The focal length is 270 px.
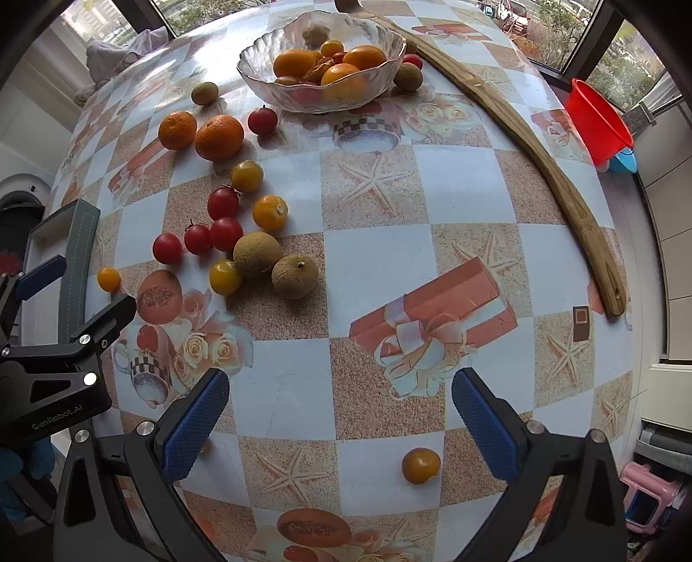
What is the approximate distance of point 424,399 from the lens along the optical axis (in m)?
0.141

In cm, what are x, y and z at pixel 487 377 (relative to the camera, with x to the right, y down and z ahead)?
(9.0, 5.0, 13.8)

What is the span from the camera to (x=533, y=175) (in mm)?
149

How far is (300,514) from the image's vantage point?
13.7cm

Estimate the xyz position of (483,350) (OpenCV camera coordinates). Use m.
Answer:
(0.087, 0.033, 0.141)

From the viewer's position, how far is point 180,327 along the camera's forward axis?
0.162 m

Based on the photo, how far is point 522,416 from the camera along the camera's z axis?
131 mm

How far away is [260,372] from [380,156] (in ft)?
0.531

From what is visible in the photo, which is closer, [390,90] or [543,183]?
[543,183]

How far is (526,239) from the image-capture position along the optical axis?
14.5cm

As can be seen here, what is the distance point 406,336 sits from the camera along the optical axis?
0.147 meters

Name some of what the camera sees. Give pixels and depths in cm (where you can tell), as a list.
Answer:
- long wooden stick [519, 126]: 14.4 cm
- red plastic tub [599, 121]

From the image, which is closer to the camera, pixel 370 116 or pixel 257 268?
pixel 257 268

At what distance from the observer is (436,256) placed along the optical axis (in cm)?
15.1

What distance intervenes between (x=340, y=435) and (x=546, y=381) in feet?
0.463

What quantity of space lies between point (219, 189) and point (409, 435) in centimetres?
19.5

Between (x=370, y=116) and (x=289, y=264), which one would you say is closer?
(x=289, y=264)

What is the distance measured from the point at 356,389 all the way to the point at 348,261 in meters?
0.075
